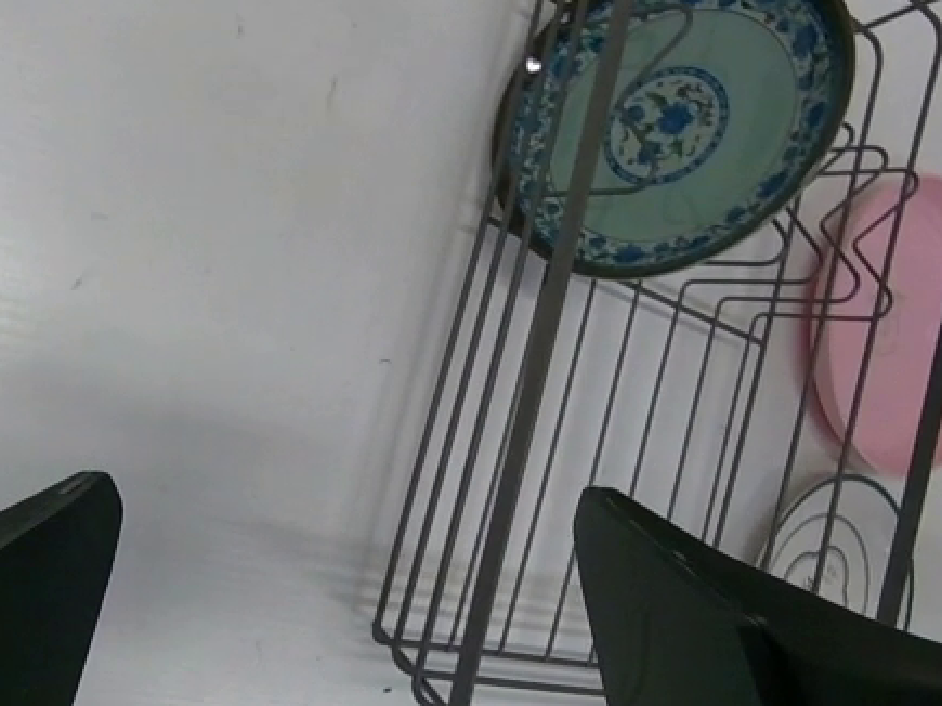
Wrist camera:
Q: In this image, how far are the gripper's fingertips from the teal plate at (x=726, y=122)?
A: 27.1 centimetres
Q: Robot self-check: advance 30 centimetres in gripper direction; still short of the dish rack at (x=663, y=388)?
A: No
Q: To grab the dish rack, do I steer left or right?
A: Right
